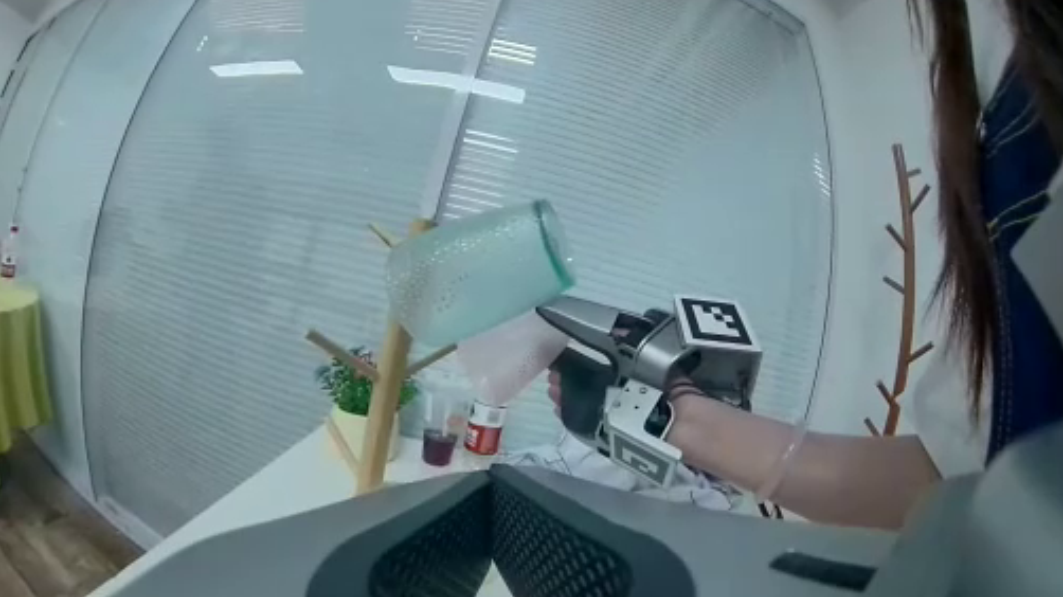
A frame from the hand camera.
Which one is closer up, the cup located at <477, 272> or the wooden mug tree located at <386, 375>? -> The cup is closer.
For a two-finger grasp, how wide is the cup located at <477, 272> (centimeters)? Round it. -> Close to 6 cm.
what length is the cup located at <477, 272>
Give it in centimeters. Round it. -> My estimate is 11 cm.
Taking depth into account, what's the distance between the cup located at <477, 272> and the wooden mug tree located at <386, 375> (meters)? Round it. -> Roughly 0.12 m.
